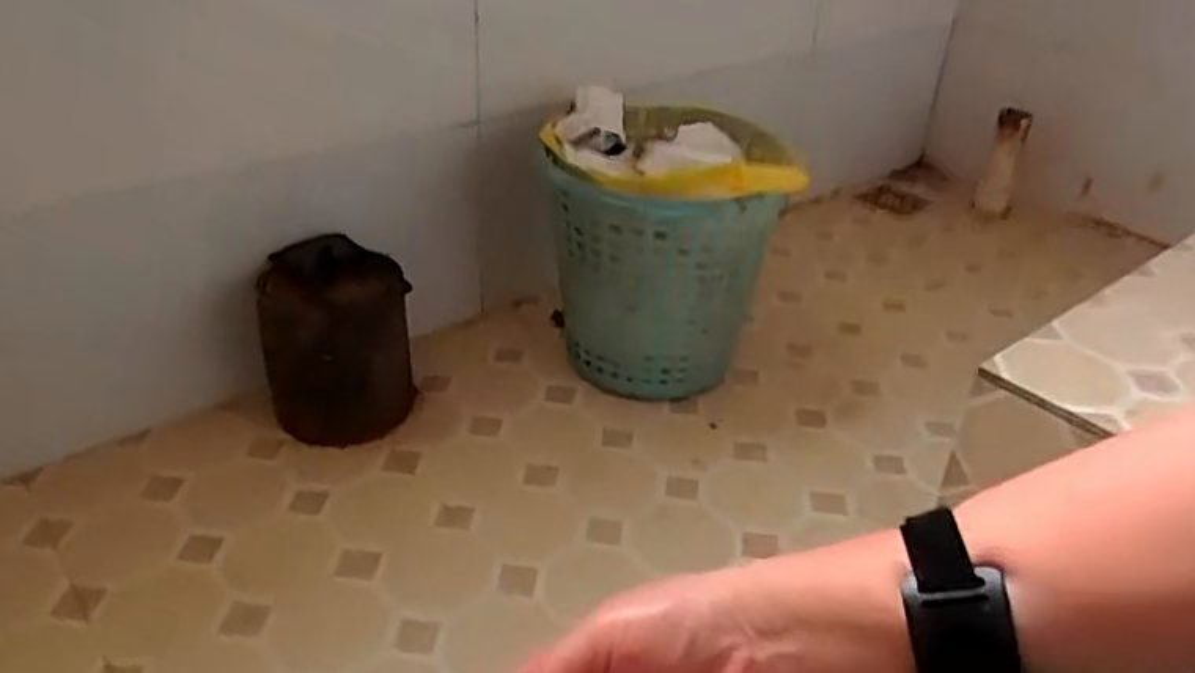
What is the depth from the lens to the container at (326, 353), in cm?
93.5
